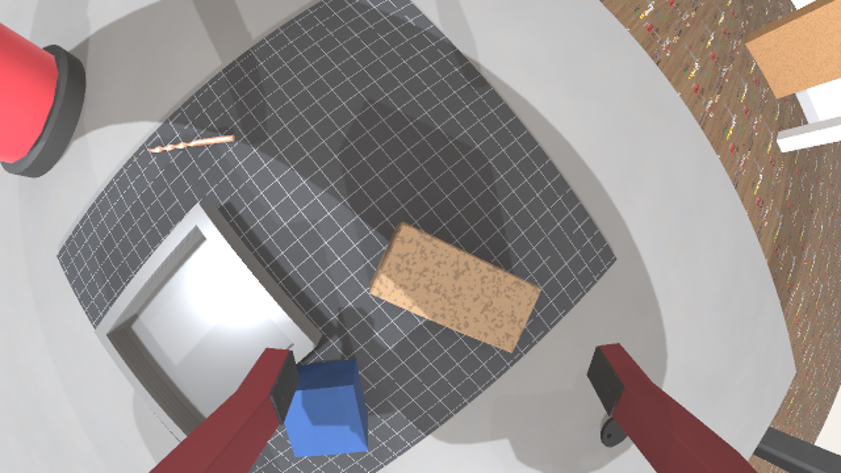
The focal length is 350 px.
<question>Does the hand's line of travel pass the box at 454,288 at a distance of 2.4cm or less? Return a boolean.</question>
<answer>True</answer>
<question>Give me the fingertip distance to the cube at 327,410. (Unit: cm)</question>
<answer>5.6cm.</answer>
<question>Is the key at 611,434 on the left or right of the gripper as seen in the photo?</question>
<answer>Right.</answer>
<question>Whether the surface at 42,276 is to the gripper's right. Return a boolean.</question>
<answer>False</answer>
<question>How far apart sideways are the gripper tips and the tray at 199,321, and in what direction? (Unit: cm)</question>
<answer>Left: 11.8cm.</answer>
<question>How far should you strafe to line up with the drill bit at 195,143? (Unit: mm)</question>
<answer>Left: 121mm.</answer>
